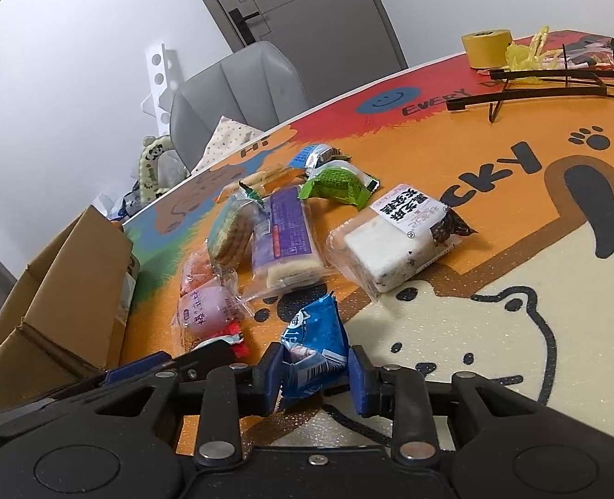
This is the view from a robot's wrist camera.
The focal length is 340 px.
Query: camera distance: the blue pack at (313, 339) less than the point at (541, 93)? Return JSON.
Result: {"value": true}
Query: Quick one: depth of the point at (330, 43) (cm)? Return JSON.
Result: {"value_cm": 168.4}
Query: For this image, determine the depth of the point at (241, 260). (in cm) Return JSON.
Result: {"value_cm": 27.4}
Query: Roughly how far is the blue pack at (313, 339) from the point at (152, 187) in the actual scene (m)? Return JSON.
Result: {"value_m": 1.772}
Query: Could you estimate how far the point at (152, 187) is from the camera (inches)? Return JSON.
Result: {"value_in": 65.5}
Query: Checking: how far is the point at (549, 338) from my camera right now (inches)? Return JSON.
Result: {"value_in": 4.9}
